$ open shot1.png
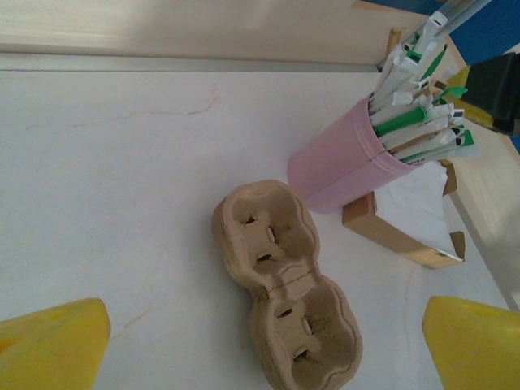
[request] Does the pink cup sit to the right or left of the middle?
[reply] right
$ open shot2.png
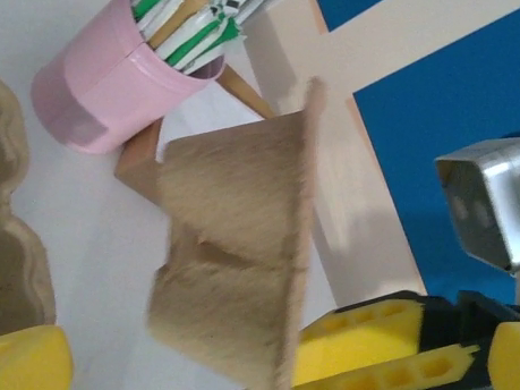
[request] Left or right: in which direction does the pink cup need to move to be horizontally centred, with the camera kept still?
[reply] right
